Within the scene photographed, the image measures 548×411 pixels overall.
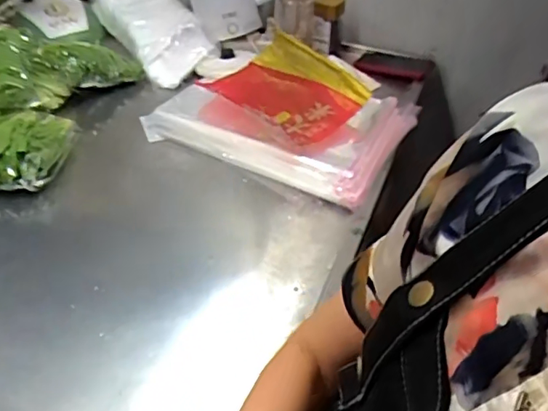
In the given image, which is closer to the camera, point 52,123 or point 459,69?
point 52,123

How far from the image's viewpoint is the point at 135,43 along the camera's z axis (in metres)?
1.257

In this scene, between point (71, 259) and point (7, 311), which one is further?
point (71, 259)

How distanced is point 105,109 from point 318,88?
499 mm

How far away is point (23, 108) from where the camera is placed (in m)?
1.078

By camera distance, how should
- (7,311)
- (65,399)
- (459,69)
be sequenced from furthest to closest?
(459,69) → (7,311) → (65,399)

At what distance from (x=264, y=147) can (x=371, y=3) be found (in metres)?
0.449

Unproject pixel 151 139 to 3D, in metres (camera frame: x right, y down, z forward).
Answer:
(-0.245, -0.133, 1.102)

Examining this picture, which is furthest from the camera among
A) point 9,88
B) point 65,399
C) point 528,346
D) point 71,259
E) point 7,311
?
point 9,88

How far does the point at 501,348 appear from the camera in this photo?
247 mm

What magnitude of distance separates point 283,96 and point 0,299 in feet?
2.020

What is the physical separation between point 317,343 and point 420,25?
3.218 ft

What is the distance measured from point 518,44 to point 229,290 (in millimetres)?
818

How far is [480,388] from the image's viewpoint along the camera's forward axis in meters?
0.251

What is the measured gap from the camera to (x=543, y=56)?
1163 mm

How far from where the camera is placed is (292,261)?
81.7 centimetres

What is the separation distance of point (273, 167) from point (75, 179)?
1.183 feet

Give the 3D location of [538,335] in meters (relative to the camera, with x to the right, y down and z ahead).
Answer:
(0.110, 0.054, 0.229)

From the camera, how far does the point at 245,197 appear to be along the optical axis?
0.928 meters

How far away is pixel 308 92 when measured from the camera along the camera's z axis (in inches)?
42.45

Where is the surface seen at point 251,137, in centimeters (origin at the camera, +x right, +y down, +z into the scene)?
(-4.2, -12.5, 100.9)

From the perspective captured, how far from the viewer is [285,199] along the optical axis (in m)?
0.921

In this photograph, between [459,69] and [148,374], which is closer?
[148,374]
